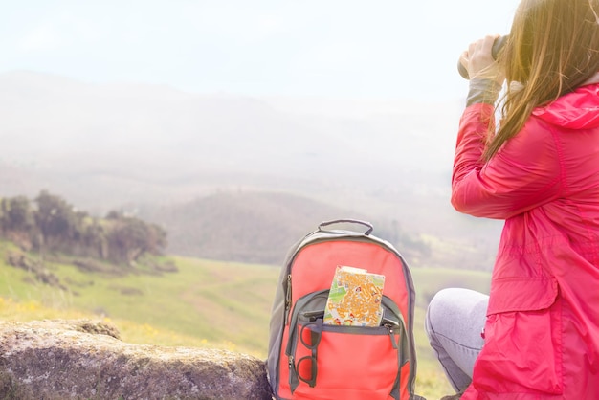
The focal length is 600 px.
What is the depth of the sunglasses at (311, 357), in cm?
296.3
